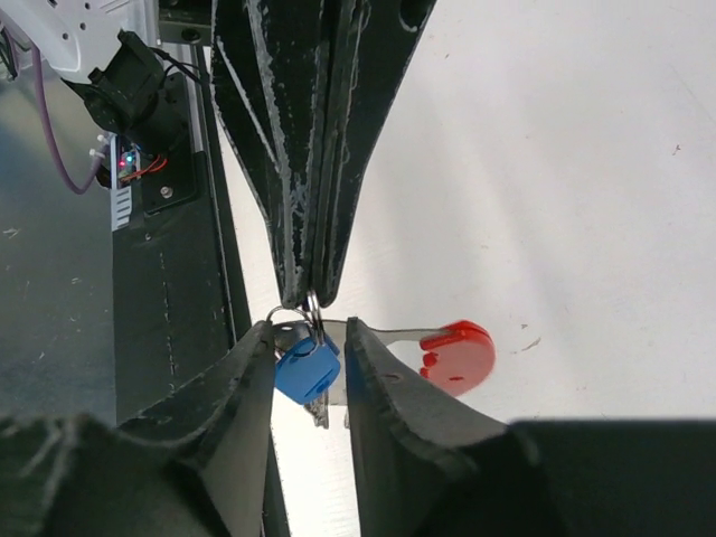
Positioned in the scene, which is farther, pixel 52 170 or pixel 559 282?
pixel 52 170

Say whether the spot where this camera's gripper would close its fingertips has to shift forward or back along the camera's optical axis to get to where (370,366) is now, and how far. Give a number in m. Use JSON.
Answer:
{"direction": "back", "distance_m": 0.045}

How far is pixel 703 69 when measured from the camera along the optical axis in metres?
0.467

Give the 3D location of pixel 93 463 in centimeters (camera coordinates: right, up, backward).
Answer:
(-1.9, -1.4, -3.3)

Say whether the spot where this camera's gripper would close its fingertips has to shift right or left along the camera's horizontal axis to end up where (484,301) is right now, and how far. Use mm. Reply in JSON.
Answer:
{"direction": "right", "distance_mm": 124}

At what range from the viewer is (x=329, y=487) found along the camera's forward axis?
0.397 metres

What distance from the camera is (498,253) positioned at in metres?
0.442

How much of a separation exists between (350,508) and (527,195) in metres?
0.314

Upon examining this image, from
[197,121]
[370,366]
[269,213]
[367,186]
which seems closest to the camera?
[370,366]

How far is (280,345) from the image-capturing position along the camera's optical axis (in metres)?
0.149

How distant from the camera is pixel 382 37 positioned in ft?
0.372

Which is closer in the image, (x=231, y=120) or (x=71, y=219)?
(x=231, y=120)

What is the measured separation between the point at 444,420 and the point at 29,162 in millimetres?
740

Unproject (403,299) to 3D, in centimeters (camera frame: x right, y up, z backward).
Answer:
(4.0, -2.8, -44.3)

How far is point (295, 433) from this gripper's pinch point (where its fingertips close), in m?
0.300

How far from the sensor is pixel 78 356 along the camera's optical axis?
1.617ft

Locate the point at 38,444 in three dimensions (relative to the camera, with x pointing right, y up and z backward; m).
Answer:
(-0.021, -0.012, -0.030)

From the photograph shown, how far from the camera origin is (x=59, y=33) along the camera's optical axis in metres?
0.407

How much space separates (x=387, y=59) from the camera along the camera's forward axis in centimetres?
11.6

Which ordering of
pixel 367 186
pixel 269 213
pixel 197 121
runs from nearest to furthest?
1. pixel 269 213
2. pixel 367 186
3. pixel 197 121

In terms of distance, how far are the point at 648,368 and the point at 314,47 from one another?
1.245ft

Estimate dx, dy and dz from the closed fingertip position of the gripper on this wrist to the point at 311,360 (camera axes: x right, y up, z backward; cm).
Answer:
(0.0, -1.0, -0.4)

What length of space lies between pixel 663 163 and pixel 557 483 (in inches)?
19.39

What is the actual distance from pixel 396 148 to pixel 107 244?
0.347m

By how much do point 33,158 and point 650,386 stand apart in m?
0.751

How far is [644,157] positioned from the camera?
1.469ft

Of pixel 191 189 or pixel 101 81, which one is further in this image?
pixel 191 189
